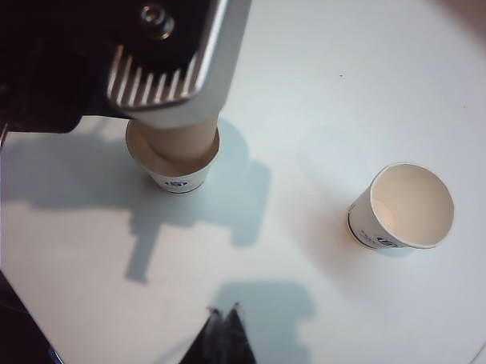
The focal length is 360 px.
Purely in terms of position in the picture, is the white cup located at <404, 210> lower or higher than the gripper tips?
higher
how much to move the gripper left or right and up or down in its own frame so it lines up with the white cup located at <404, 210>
right: 15.2 centimeters, down: 14.8 centimeters
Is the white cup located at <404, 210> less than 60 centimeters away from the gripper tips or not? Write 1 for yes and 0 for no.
1
